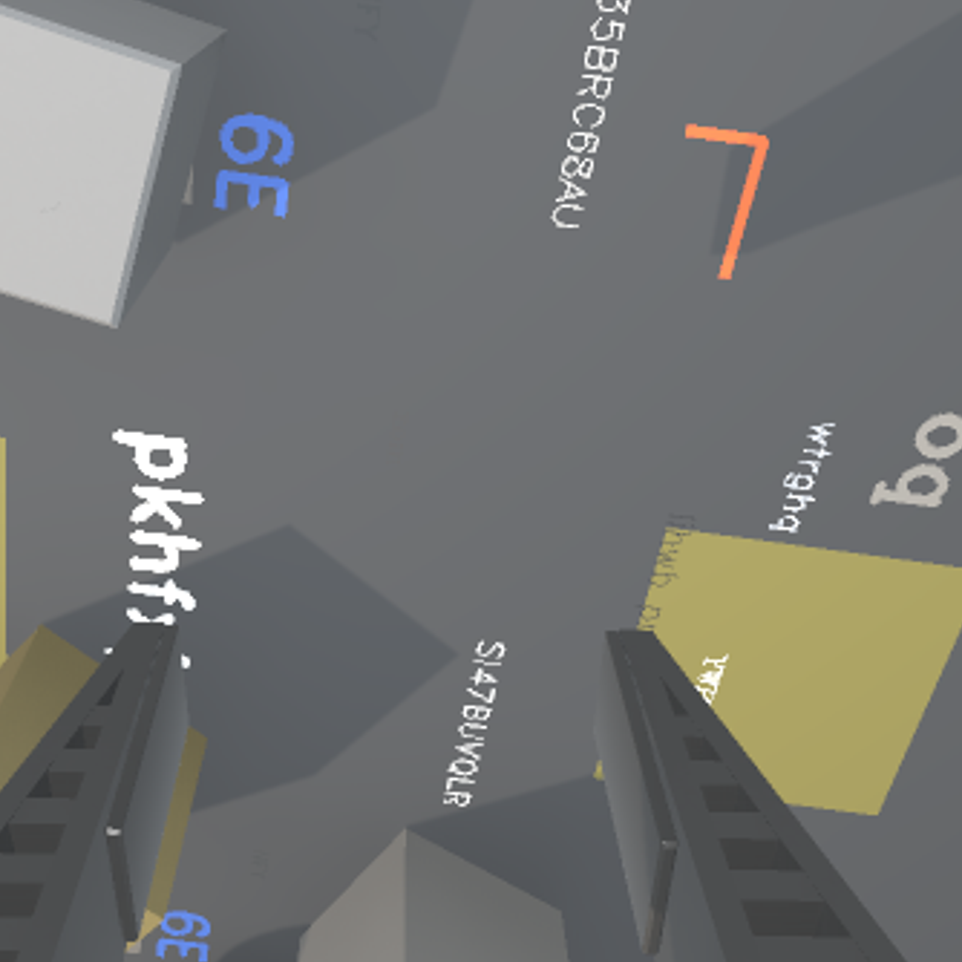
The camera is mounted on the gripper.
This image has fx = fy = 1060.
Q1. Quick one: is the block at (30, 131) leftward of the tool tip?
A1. Yes.

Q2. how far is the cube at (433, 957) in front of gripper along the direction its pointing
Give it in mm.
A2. To be level with the cube at (433, 957), the gripper must still advance 30 mm.

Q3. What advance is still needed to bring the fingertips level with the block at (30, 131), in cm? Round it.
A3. For the fingertips to be even with the block at (30, 131), the arm must advance 3 cm.

